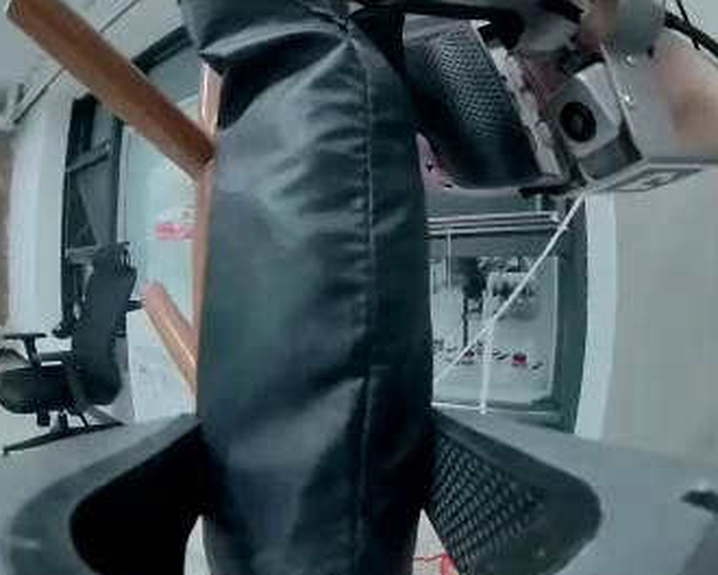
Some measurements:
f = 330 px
the surface at (466, 279) depth estimate (m): 1.79
the surface at (51, 203) depth estimate (m): 2.11
the surface at (468, 323) depth estimate (m): 1.83
the surface at (286, 57) depth estimate (m): 0.09
